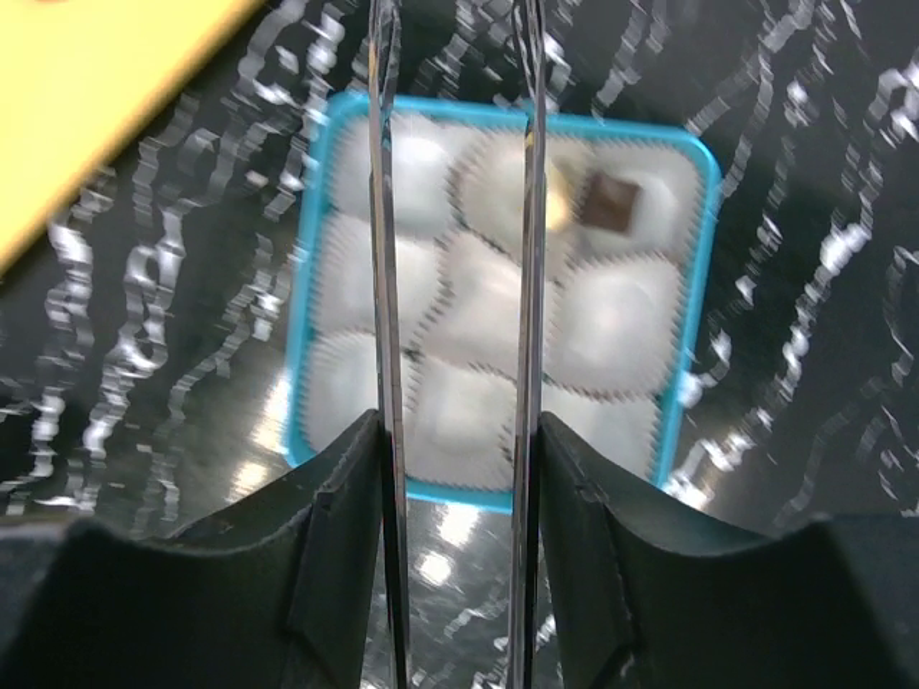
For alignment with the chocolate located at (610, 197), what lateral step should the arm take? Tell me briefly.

Just about 3 inches right.

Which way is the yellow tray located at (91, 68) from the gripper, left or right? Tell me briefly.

Left, I think.

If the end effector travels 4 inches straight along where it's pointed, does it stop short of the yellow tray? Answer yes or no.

Yes.

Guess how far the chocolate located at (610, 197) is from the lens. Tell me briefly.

Roughly 11 inches from the viewpoint.

